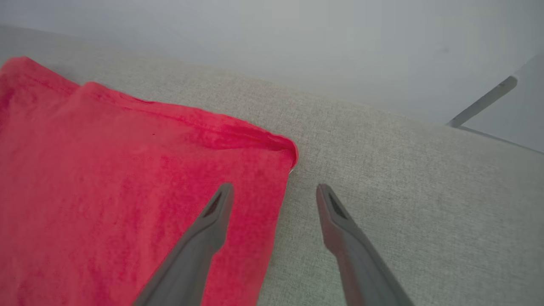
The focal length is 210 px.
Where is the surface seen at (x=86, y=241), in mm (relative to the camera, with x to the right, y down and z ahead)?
(-126, 50, 137)

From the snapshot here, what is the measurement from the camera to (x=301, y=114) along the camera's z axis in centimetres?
19.0

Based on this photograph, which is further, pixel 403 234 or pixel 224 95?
pixel 224 95

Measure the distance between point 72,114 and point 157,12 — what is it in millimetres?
266

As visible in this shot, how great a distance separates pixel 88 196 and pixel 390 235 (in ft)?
0.719

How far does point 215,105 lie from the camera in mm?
201

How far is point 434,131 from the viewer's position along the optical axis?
17.8cm

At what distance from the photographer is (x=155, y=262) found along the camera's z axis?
130mm

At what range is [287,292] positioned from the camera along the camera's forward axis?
13.1 cm

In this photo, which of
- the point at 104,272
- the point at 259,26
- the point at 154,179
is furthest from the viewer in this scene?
the point at 259,26

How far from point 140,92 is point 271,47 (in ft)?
0.747

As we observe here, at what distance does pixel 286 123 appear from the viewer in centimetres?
18.6

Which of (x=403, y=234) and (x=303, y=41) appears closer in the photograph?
(x=403, y=234)

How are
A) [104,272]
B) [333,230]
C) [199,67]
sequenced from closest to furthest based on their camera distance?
1. [333,230]
2. [104,272]
3. [199,67]

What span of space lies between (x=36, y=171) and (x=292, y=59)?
0.357 m

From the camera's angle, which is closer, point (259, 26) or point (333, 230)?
point (333, 230)

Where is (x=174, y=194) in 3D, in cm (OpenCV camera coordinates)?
(-7.0, 1.9, 15.0)

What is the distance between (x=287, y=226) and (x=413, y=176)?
0.104 m

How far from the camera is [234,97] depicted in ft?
0.672

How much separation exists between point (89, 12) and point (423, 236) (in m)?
0.621

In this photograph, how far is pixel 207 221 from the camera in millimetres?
77

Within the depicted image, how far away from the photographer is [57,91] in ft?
0.690

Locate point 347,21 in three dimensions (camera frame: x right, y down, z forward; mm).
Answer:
(102, -198, 278)
